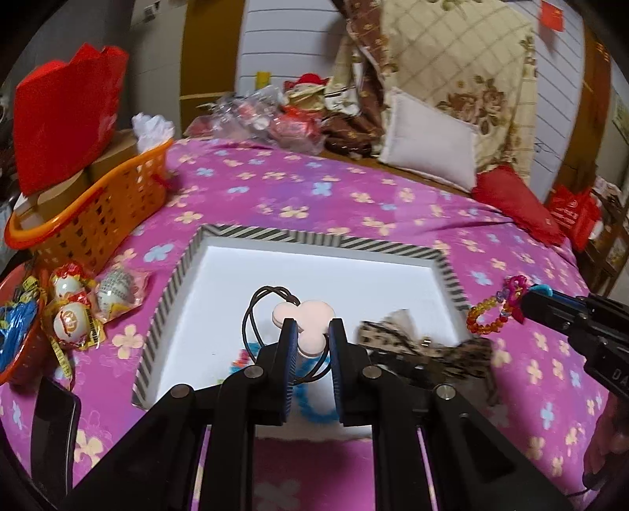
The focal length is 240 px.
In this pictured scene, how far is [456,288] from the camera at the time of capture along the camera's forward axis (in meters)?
0.267

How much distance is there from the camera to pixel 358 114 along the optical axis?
0.738 metres

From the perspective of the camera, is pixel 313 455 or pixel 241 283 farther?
pixel 241 283

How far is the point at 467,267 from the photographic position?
358 mm

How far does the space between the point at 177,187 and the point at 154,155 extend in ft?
0.430

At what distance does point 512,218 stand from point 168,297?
87.0cm

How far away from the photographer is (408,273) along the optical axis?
0.315 m

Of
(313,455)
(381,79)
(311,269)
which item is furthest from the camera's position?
(381,79)

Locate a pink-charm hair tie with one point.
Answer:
(304, 318)

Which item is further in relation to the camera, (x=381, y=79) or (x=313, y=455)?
(x=381, y=79)

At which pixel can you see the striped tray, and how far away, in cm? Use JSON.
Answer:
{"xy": [314, 238], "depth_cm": 29.7}

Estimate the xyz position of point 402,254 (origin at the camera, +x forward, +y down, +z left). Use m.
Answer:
(0.312, -0.013, -0.118)

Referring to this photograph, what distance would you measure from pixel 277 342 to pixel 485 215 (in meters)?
0.650

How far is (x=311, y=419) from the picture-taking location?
169mm

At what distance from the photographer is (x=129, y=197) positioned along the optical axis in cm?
27.6

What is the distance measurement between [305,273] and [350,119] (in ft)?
2.253

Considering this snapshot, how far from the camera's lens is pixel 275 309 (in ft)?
0.443

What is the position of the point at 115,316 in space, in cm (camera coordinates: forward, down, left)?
(18.8, 5.5, 21.3)

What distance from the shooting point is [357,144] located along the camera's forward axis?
2.421ft
